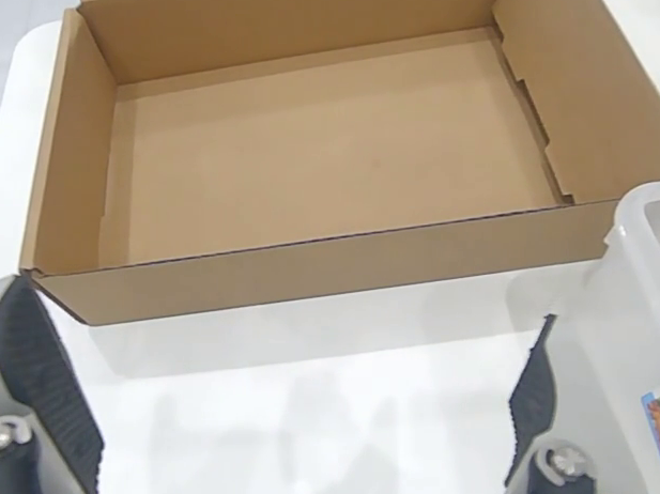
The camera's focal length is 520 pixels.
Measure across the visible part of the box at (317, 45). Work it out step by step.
Physical size ≈ 31.7 cm
Edges: (52, 82), (605, 6)
Size in the image = √((605 - 52)² + (82 - 6)²) = 558 px
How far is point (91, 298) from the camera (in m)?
0.267
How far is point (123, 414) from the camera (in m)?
0.277
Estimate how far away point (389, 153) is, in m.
0.332
